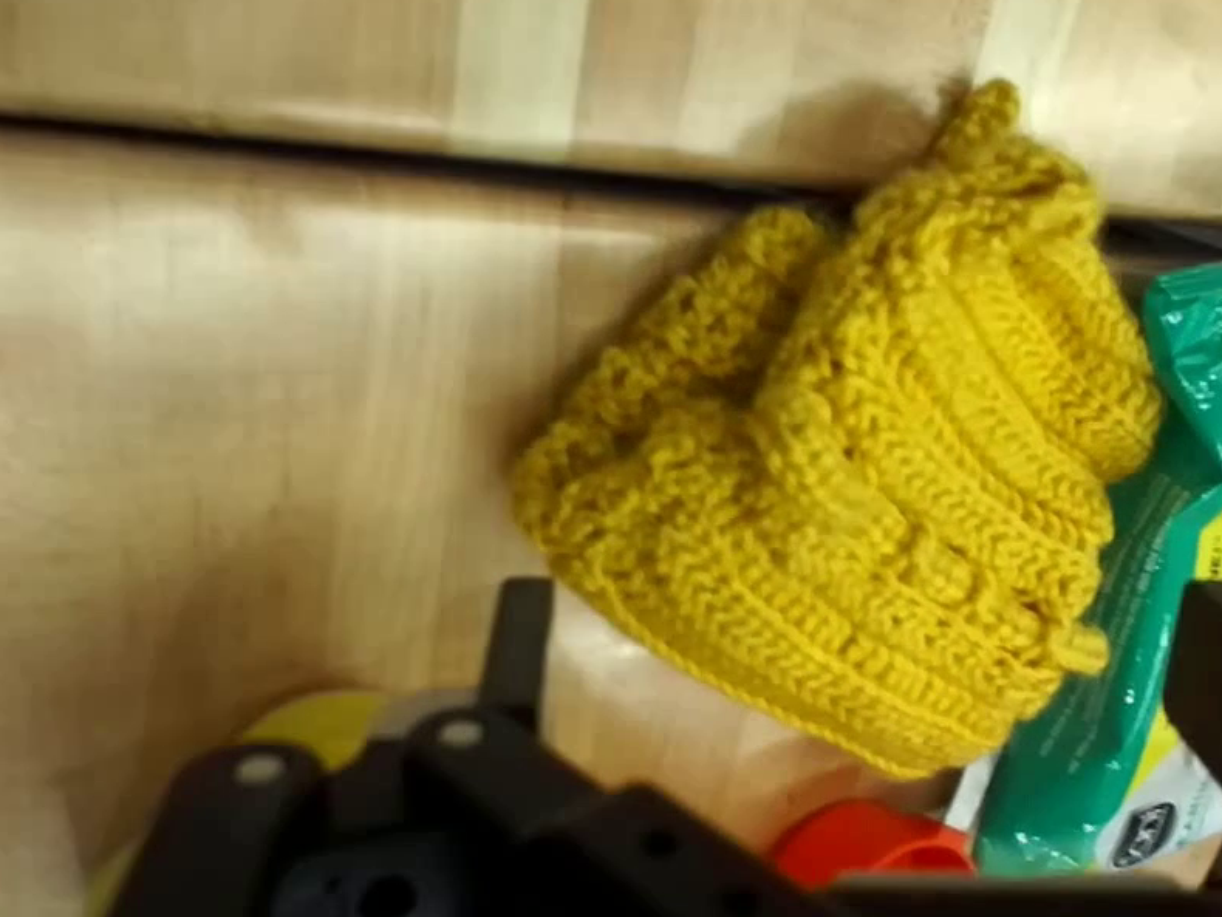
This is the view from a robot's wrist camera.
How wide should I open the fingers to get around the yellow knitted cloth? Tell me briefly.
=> roughly 157mm
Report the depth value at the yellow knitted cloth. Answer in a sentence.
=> I'd say 229mm.
